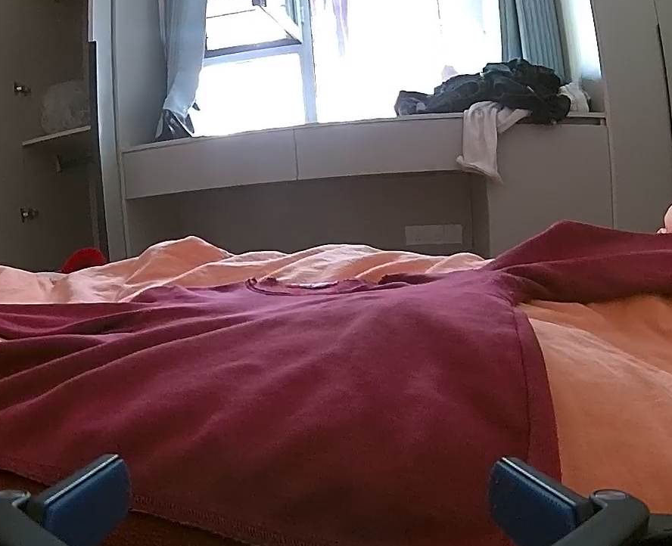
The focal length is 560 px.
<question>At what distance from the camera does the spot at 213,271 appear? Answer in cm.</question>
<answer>76.6</answer>
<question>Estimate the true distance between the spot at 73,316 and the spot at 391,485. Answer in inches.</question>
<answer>18.7</answer>
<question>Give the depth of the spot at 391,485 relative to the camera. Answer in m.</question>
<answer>0.212</answer>
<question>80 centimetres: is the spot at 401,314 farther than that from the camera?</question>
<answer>no</answer>
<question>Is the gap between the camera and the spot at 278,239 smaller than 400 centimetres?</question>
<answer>yes</answer>
